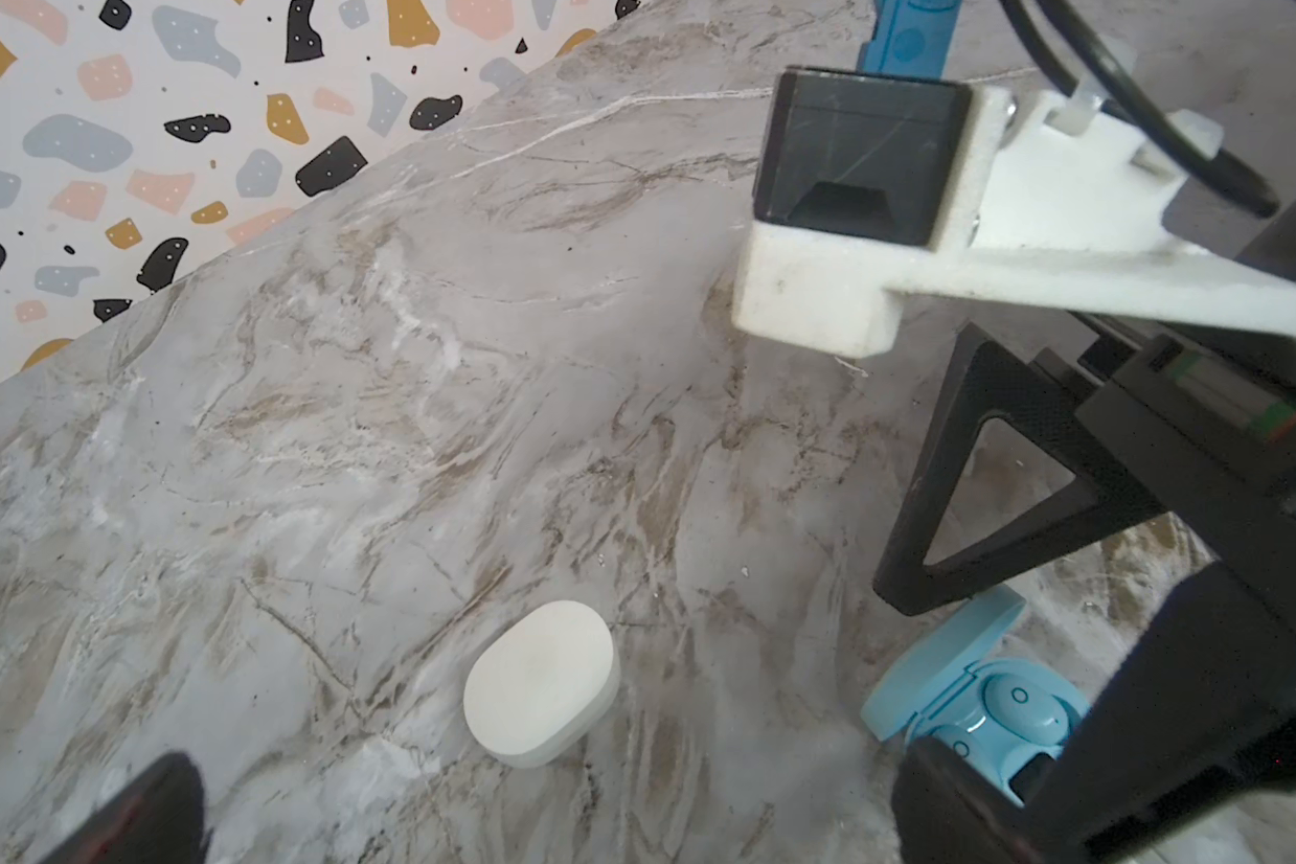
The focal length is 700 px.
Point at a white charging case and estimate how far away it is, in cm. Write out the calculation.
Pixel: (541, 687)
Edge pixels: (498, 637), (586, 728)
Apparent size = √((586 - 498)² + (728 - 637)²) = 127 px
True size ≈ 4.3 cm
Distance = focal length × true size / apparent size = 700 × 4.3 / 127 = 23.7 cm
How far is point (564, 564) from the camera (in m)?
0.30
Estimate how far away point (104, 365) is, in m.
0.49
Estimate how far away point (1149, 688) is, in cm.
9.9
